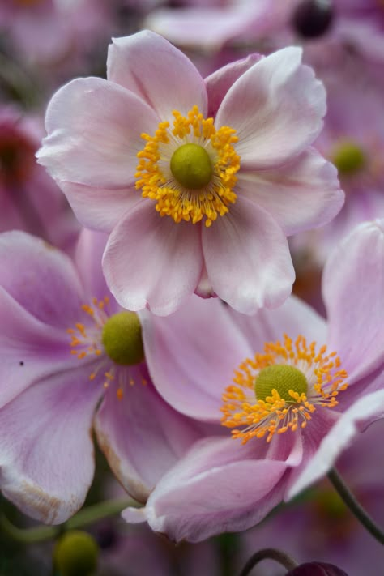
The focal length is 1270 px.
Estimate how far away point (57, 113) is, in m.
0.242
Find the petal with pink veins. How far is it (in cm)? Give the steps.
Position in the image: (215, 491)
Edges: (127, 520), (286, 463)
Apparent span = sqrt((286 - 127)**2 + (520 - 463)**2) = 169 px
Actual span ~ 3.1 cm
Depth = focal length * actual span / apparent span = 1270 * 3.1 / 169 = 23.3 cm
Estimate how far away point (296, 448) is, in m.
0.242
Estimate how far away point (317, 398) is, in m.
0.253
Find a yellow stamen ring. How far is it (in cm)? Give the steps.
Position in the image: (283, 396)
Edges: (221, 422), (338, 357)
Apparent span = sqrt((338 - 221)**2 + (422 - 357)**2) = 134 px
Actual span ~ 2.7 cm
Depth = focal length * actual span / apparent span = 1270 * 2.7 / 134 = 25.6 cm
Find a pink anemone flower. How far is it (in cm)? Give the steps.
Position in the image: (194, 172)
Edges: (50, 102), (322, 224)
Apparent span = sqrt((322 - 50)**2 + (224 - 102)**2) = 298 px
Actual span ~ 5.8 cm
Depth = focal length * actual span / apparent span = 1270 * 5.8 / 298 = 24.7 cm
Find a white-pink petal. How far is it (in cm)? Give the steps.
Position in the image: (275, 110)
Edges: (247, 168), (300, 50)
Apparent span = sqrt((300 - 247)**2 + (168 - 50)**2) = 129 px
Actual span ~ 2.5 cm
Depth = focal length * actual span / apparent span = 1270 * 2.5 / 129 = 24.6 cm
